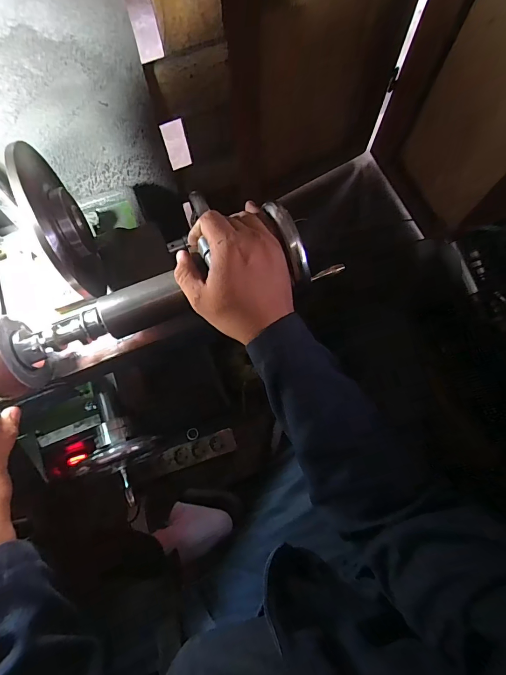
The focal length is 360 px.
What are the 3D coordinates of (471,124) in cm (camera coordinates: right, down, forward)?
(66.2, -64.5, 108.3)

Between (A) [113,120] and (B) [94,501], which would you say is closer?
(A) [113,120]

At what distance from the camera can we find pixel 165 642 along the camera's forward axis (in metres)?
0.377

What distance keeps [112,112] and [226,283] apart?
1.520 feet

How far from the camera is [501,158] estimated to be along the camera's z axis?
88.2 centimetres

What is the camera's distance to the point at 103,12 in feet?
1.514

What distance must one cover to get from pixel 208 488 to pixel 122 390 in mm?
305

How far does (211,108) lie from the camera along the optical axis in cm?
70.6

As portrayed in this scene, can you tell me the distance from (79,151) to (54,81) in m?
0.115

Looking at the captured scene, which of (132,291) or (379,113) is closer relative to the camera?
(132,291)

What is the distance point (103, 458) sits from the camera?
45.2 cm

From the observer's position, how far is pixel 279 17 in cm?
68.3

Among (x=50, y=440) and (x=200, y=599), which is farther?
(x=50, y=440)

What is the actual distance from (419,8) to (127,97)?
0.782 metres

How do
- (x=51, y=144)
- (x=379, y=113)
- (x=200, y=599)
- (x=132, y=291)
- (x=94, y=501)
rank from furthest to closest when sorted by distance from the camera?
(x=379, y=113) > (x=94, y=501) > (x=51, y=144) > (x=200, y=599) > (x=132, y=291)

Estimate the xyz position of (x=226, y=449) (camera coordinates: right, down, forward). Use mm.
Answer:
(-64, 270, 862)

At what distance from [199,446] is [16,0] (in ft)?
2.680

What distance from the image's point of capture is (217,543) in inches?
29.28

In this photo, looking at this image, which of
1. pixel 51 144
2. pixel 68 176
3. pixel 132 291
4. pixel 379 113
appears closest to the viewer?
pixel 132 291

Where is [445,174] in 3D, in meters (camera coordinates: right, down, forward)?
(0.649, -0.549, 1.203)

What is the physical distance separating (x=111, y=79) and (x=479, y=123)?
1.037 m

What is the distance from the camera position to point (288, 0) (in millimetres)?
665

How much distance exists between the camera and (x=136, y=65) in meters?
0.531
